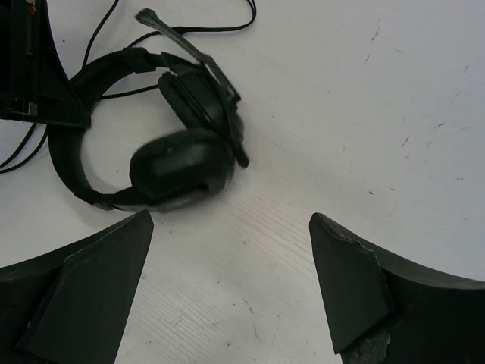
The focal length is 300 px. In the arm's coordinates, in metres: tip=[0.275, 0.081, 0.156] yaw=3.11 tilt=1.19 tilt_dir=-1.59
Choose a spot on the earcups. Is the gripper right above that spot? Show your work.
Earcups: pixel (182, 163)
Going straight down, the gripper lands at: (237, 247)
Gap right in the picture ≈ -0.042 m
Gap up in the picture ≈ 0.055 m
Picture right, in the arm's axes = (cos(yaw), sin(yaw)) = (cos(3.11), sin(3.11)) = (-1.000, 0.032)
Picture up, in the arm's axes = (-sin(yaw), cos(yaw)) = (-0.032, -1.000)
Move = gap right × picture right + gap up × picture up = -0.042 × (-1.000, 0.032) + 0.055 × (-0.032, -1.000) = (0.040, -0.056) m
Goal = tip + move = (0.275, 0.081) + (0.040, -0.056) = (0.315, 0.025) m
Distance to move = √(0.040² + (-0.056)²) = 0.069 m
Lined up (within 0.02 m)? 0.069 ≥ 0.02, so no
